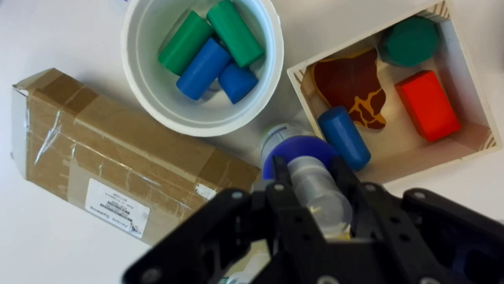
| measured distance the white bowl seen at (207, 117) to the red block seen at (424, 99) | 21.2 cm |
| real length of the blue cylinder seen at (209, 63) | 6.1 cm |
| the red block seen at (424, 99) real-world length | 6.7 cm |
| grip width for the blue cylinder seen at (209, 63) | 2.9 cm |
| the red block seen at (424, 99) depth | 27.7 cm |
